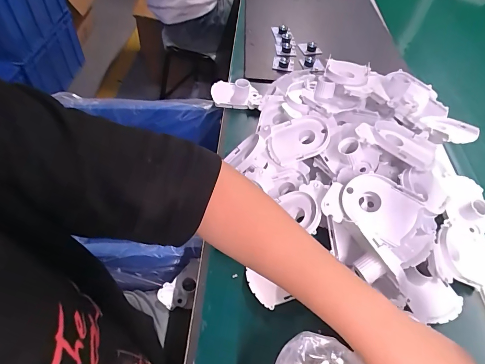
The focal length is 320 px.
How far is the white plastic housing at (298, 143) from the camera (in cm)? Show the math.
Edge pixels: (267, 149), (329, 130)
True span: about 9.4 cm
Span in pixels = sqrt((329 - 267)^2 + (149 - 130)^2) = 65 px
Depth = focal length * true span / span in pixels = 320 * 9.4 / 65 = 46.3 cm
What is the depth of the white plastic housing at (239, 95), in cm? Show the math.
Edge pixels: (211, 94), (262, 95)
True span: about 9.6 cm
Span in pixels = sqrt((262 - 211)^2 + (95 - 94)^2) = 51 px
Depth = focal length * true span / span in pixels = 320 * 9.6 / 51 = 60.2 cm
